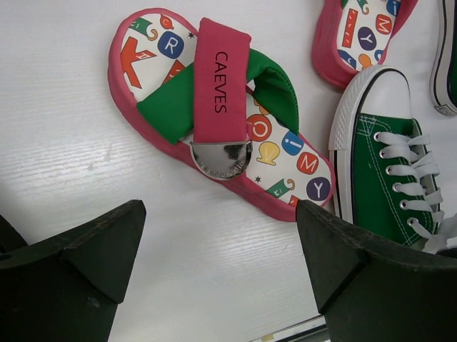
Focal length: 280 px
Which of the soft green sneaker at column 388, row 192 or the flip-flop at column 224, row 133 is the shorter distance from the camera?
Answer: flip-flop
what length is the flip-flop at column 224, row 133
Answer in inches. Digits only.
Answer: 9.3
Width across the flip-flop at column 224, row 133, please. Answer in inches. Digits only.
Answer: 4.6
